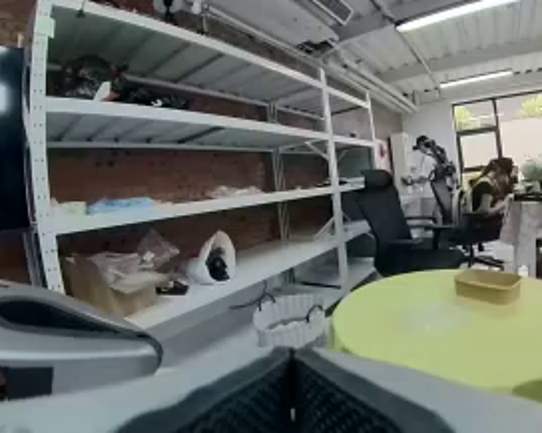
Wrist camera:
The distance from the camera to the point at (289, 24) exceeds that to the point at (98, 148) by 3 ft.
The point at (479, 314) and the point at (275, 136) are 6 ft apart.
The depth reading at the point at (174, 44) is 5 ft.
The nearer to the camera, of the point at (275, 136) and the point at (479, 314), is the point at (479, 314).
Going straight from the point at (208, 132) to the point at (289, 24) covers 5 ft.
